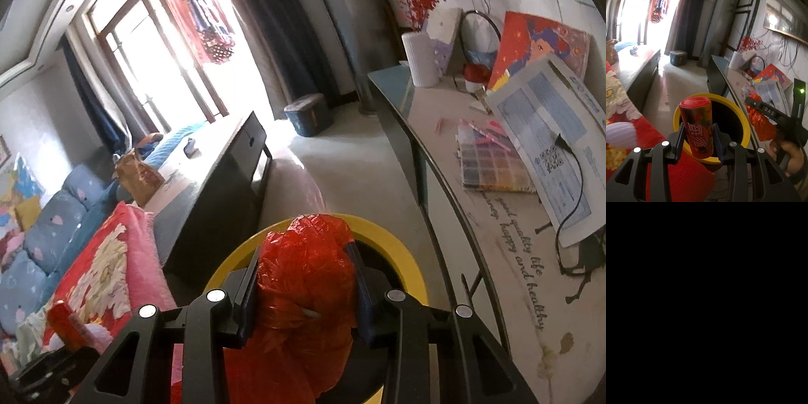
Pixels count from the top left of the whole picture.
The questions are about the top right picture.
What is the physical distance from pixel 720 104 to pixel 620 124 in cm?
36.2

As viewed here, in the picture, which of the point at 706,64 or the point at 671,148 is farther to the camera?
the point at 706,64

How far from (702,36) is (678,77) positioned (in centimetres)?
104.9

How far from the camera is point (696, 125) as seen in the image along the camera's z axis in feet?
0.303

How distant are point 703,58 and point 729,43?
0.603 m

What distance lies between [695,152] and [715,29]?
5.738 ft

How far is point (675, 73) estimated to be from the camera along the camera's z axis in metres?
1.459

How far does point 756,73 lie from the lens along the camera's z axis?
867 mm

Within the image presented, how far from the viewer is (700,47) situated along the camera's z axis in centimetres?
180.7

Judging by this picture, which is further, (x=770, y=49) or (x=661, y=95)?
(x=661, y=95)

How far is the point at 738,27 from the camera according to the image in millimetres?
1183

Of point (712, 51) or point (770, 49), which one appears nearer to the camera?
point (770, 49)

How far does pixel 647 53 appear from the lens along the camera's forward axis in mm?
856

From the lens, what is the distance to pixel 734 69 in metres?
0.956

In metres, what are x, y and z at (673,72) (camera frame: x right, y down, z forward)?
(-0.544, -0.471, 1.461)

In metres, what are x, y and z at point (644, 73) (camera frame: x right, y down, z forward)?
(-0.544, -0.245, 0.682)

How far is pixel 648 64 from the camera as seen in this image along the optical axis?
767 millimetres
